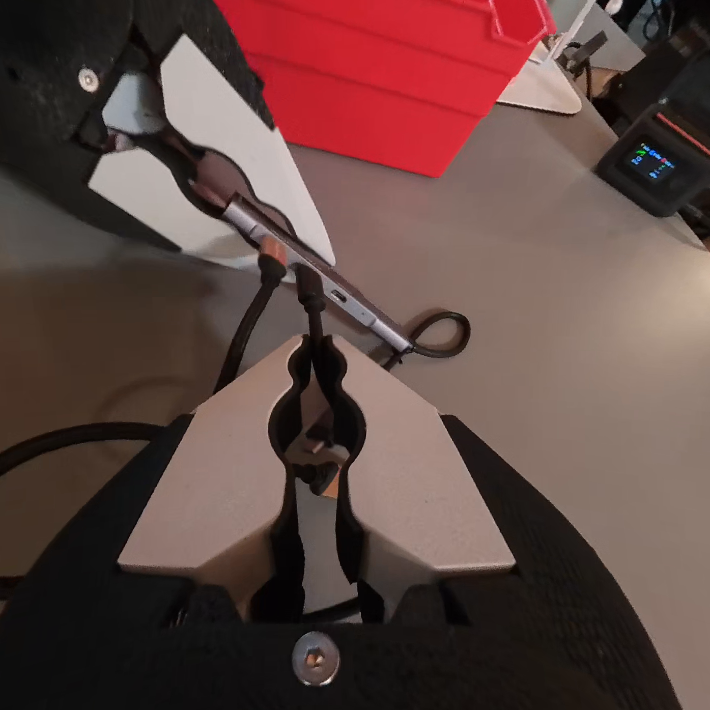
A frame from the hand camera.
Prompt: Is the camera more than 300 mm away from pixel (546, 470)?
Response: no

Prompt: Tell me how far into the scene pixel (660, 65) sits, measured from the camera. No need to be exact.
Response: 51 cm

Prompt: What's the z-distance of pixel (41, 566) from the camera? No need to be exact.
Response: 6 cm

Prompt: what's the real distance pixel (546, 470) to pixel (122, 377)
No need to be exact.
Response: 21 cm

